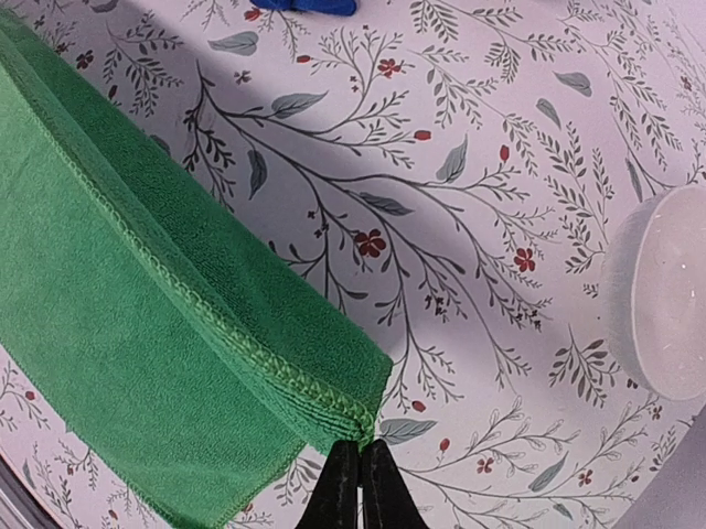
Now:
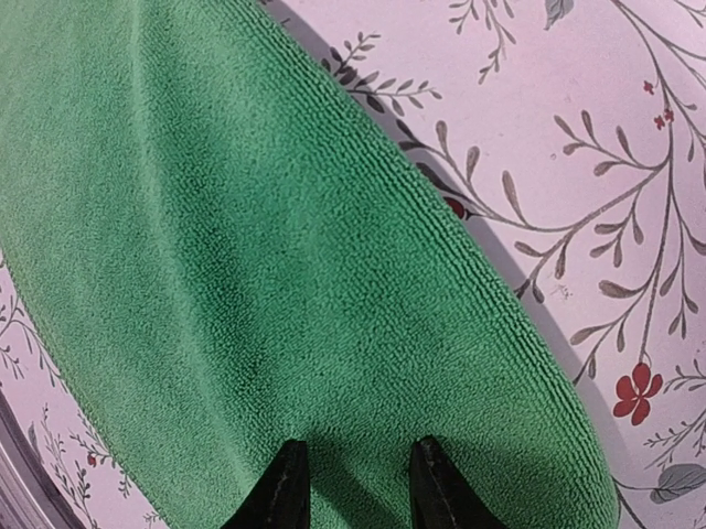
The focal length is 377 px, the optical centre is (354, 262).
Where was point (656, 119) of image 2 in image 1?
[317, 232]
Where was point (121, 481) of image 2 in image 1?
[90, 477]
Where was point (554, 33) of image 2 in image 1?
[255, 199]
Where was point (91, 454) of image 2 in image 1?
[69, 466]
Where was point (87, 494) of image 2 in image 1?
[69, 499]
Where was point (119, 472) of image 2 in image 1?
[88, 472]
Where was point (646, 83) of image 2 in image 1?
[310, 212]
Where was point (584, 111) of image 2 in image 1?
[270, 241]
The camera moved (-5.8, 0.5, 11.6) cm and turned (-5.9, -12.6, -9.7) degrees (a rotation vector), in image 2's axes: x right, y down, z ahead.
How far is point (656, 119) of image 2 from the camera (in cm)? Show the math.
Match in image 1: (317, 232)
Lens distortion: too large to triangulate
Depth ≈ 7.8 cm
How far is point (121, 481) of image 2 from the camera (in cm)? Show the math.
Match in image 1: (90, 477)
Lens distortion: too large to triangulate
Depth ≈ 12.1 cm
